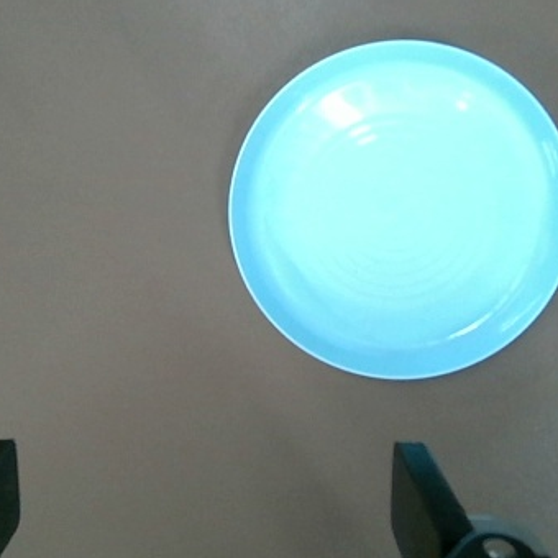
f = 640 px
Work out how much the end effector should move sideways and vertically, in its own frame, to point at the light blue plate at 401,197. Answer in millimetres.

It's 98 millimetres to the right and 67 millimetres up in the gripper's frame.

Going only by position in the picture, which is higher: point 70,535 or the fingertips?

The fingertips are higher in the picture.

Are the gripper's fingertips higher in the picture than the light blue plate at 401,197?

No.

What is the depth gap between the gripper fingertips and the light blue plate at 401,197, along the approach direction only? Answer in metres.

The light blue plate at 401,197: 0.202 metres.

